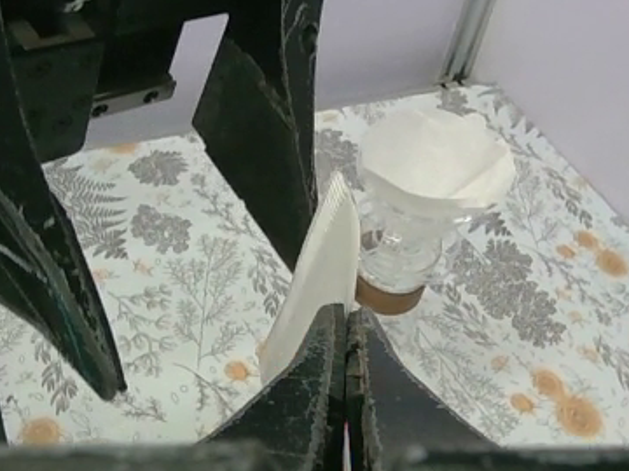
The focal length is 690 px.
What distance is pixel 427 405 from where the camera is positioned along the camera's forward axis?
0.296 ft

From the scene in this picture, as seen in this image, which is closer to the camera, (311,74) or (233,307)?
(311,74)

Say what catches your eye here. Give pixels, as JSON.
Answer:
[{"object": "glass jar", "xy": [411, 232]}]

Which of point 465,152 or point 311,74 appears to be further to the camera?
point 465,152

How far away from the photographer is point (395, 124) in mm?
496

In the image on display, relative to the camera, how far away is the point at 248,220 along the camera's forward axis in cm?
73.0

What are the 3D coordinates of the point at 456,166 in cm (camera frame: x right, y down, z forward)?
(10.4, -5.0, 49.4)

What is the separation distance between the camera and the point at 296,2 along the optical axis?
202mm

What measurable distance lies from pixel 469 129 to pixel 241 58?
314 mm

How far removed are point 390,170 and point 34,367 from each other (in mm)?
345

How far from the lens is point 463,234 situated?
0.764 meters

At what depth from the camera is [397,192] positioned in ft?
1.498

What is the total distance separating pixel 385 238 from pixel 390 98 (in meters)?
0.468

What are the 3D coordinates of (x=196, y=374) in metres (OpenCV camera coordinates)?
(-0.102, 0.121, 0.600)

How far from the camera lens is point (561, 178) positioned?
33.72 inches

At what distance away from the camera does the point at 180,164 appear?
2.522 feet

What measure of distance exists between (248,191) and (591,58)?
0.699 m
